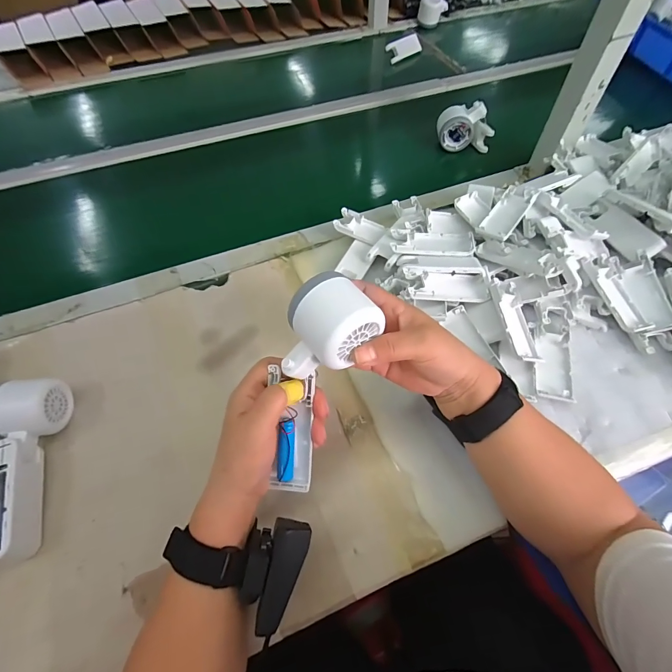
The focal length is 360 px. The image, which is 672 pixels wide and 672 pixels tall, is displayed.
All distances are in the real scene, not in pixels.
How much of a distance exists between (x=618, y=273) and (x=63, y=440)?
2.191 ft

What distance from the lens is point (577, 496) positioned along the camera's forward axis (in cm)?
29.6

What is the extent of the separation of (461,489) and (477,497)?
0.01m

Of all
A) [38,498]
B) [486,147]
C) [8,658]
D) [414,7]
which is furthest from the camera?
[414,7]

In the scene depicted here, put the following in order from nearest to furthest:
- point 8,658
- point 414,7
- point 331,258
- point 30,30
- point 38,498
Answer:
1. point 8,658
2. point 38,498
3. point 331,258
4. point 30,30
5. point 414,7

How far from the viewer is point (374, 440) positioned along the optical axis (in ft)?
1.25

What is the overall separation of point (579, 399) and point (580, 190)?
0.30m

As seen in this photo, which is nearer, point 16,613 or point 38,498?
point 16,613

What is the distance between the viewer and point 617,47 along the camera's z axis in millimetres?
448

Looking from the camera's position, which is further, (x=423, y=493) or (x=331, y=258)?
(x=331, y=258)

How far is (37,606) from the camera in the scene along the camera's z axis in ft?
1.01

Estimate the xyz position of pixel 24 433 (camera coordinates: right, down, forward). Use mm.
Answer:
(-304, 95, 354)

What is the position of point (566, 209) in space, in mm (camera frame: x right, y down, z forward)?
(313, -171, 491)

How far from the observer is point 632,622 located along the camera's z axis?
9.26 inches

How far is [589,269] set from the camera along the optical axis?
0.44 m

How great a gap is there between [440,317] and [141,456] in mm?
355

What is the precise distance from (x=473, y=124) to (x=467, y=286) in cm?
36.7

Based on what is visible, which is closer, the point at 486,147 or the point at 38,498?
the point at 38,498

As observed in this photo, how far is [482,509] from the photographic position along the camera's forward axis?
341 mm

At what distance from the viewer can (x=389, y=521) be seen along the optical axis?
342 millimetres

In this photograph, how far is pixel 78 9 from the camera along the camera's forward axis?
0.83m

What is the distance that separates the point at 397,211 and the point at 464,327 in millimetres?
206

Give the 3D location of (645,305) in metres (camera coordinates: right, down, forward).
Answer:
(0.369, -0.037, 0.433)
